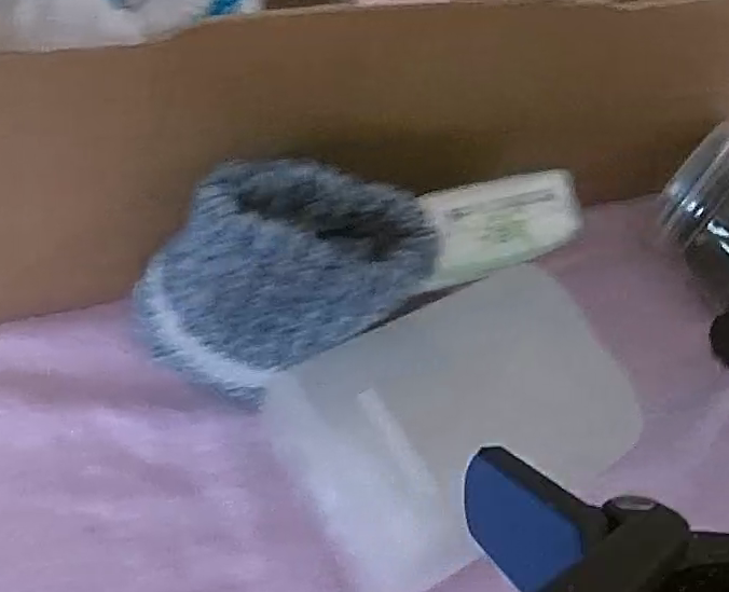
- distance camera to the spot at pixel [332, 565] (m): 0.21
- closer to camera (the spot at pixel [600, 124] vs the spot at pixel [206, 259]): spot at pixel [206, 259]
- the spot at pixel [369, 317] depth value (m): 0.19
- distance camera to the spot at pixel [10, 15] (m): 0.21
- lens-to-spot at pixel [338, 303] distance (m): 0.18
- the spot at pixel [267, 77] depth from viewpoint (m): 0.17
